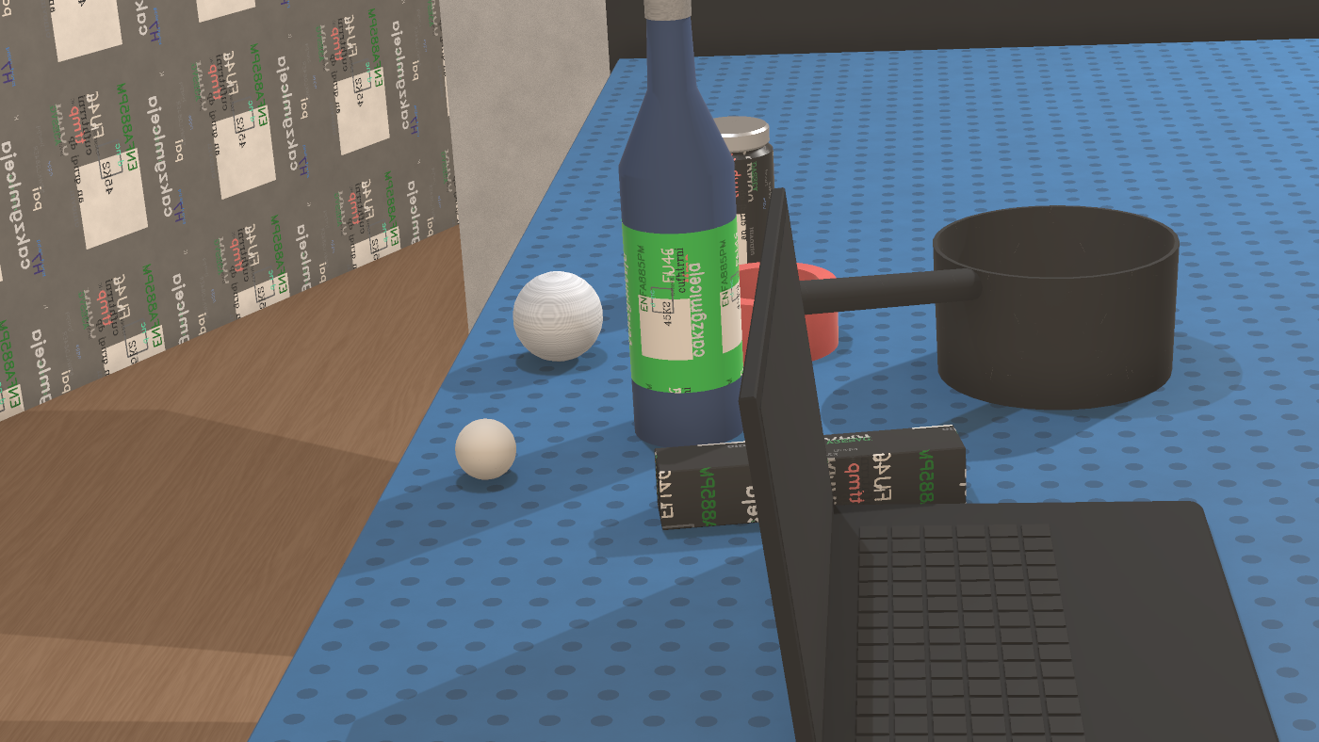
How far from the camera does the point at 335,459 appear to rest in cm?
393.6

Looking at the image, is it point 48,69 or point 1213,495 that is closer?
point 1213,495

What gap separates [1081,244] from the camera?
1.648 metres

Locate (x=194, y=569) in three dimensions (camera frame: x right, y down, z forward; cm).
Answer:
(-73.3, 31.3, 354.1)

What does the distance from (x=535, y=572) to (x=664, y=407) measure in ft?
0.658

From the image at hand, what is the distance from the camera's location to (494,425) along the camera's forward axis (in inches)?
57.24

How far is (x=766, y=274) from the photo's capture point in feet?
3.790

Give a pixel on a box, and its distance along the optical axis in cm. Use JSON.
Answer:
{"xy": [853, 467], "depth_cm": 137.3}

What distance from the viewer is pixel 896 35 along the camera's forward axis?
2566 millimetres

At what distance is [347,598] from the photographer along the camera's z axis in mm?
1313

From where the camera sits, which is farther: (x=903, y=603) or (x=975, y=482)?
(x=975, y=482)

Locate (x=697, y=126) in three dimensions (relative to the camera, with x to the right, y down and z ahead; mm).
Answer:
(24, -157, 1439)

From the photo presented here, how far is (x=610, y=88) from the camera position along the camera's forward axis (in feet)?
8.128

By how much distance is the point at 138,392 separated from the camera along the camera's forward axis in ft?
14.122

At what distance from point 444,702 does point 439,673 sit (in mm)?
33

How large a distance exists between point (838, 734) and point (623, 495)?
0.353 metres

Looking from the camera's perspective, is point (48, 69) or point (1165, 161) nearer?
point (1165, 161)

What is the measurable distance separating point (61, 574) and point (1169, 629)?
8.706 ft
